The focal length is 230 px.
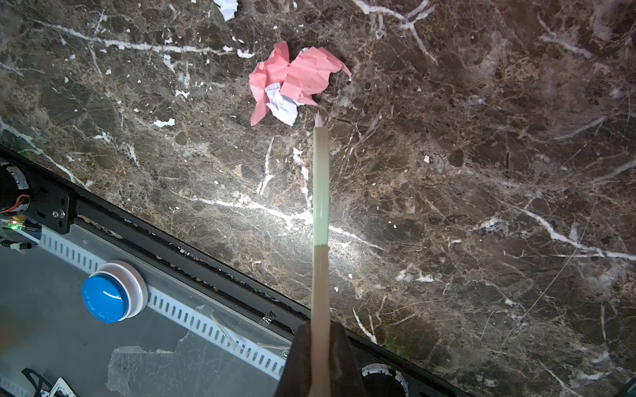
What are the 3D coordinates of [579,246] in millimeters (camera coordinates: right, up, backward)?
(278, -48, -242)

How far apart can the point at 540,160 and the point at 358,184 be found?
0.602 ft

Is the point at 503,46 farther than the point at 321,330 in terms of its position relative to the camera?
Yes

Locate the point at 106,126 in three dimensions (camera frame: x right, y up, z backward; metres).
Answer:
(-0.289, 0.091, -0.315)

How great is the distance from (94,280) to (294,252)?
0.954ft

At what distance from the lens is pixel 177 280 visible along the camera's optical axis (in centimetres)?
33.9

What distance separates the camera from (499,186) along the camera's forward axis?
24.6cm

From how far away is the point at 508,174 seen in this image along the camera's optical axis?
242mm

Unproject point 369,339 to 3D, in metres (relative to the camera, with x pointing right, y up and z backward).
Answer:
(0.069, -0.178, -0.304)

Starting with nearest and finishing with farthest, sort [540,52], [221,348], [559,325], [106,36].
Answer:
[540,52] → [559,325] → [106,36] → [221,348]

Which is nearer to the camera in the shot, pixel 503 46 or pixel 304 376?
pixel 304 376

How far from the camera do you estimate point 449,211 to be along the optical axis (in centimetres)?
25.9

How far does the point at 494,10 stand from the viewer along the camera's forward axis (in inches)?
8.70

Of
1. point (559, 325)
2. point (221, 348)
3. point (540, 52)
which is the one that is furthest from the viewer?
point (221, 348)

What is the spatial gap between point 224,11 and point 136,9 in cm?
11.7

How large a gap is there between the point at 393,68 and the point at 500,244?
216 mm

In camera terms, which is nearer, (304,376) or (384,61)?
(304,376)

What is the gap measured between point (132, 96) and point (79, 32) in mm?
96

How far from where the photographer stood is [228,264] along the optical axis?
32.1 cm

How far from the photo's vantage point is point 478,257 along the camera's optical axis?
262mm

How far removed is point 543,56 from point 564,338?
0.289 metres

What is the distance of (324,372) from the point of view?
0.237 feet

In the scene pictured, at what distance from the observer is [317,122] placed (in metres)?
0.256
